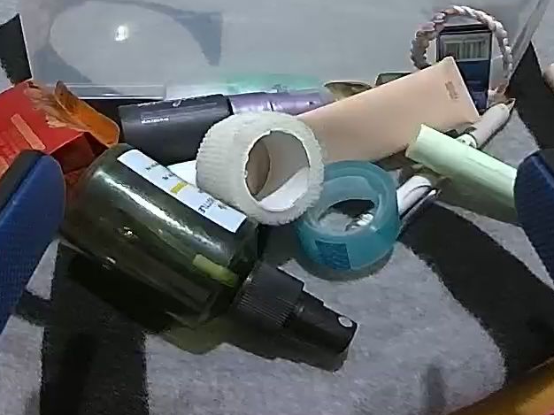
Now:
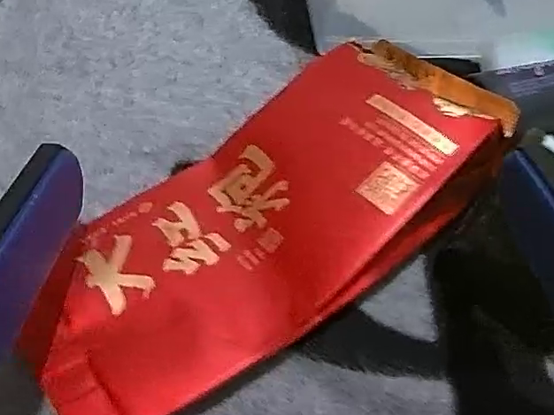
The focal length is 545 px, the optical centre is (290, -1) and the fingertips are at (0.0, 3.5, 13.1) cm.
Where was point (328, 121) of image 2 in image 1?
out of view
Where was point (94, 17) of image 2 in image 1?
out of view
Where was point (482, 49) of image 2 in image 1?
[164, 90]
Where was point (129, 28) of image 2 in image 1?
out of view
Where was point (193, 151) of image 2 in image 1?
out of view
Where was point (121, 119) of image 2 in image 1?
out of view
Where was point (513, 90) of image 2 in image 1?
[143, 118]
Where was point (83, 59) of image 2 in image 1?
out of view
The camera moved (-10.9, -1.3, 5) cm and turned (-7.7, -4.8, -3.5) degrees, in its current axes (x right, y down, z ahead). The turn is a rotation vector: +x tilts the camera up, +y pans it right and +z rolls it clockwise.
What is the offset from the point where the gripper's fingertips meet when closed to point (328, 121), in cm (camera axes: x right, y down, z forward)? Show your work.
Same point in image 1: out of view, so can't triangulate
Depth ~ 13.7 cm
Right of the camera = (x - centre x) * depth / focal length = (328 - 290) * 13.7 / 545 = 1.0 cm
Down from the camera = (y - centre y) * depth / focal length = (121 - (-1)) * 13.7 / 545 = 3.1 cm
From the fingertips = (right, down, depth) - fingertips = (1.0, 3.1, 13.7) - (0.0, 3.5, 13.1) = (1.0, -0.4, 0.6) cm
Between the fingers? maybe
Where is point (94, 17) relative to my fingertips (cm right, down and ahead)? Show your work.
Same point in image 1: out of view, so can't triangulate
Depth ~ 18.3 cm
Right of the camera ~ -6.9 cm
Down from the camera ~ 0.6 cm
From the fingertips = (right, down, depth) - fingertips = (-6.9, 0.6, 18.3) - (0.0, 3.5, 13.1) = (-6.9, -2.9, 5.2) cm
Between the fingers? no
